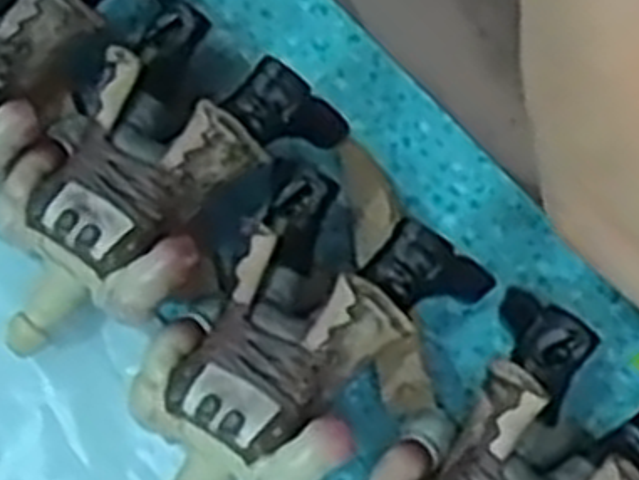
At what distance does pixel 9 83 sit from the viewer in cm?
20.0

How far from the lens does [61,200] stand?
195mm

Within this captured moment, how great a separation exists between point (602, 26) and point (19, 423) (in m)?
0.12

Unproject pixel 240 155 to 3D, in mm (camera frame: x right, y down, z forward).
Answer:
(-12, -13, 197)

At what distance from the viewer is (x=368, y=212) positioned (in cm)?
20.9

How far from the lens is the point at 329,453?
0.18m

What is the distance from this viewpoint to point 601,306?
8.46 inches

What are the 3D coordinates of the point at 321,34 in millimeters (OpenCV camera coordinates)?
(0, -36, 223)

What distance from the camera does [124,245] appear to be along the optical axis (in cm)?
19.3

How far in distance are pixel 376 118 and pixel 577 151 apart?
3.13 inches

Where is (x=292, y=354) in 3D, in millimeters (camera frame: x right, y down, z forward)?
(-4, 17, 188)

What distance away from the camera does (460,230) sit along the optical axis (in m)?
0.22

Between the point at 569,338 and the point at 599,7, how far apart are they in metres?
0.07

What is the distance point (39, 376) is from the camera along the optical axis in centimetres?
20.7

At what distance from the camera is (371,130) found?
219 millimetres
